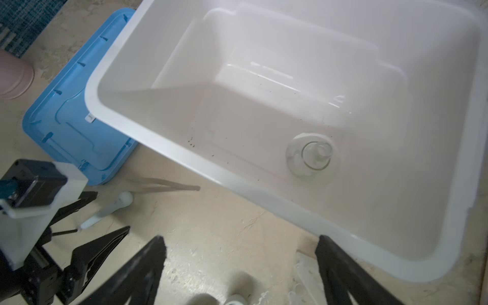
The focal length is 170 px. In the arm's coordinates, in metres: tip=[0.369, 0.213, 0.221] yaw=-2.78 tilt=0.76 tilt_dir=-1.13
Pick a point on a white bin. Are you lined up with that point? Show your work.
White bin: at (263, 203)
Where the gripper would land if lowered vertically: (248, 219)
Offset right in the picture ≈ 0.016 m
Offset up in the picture ≈ 0.023 m
Picture right, in the arm's axes = (cos(yaw), sin(yaw)) = (cos(-2.78), sin(-2.78)) = (-0.935, -0.354)
Picture up, in the arm's axes = (-sin(yaw), cos(yaw)) = (0.354, -0.935)
Move = offset right × picture right + offset up × picture up = 0.016 × (-0.935, -0.354) + 0.023 × (0.354, -0.935) = (-0.007, -0.027) m
Target = tip + move = (0.369, 0.213) + (-0.007, -0.027) = (0.362, 0.186) m
Distance to move = √((-0.007)² + (-0.027)²) = 0.028 m
Lined up (within 0.02 m)? 0.028 ≥ 0.02, so no
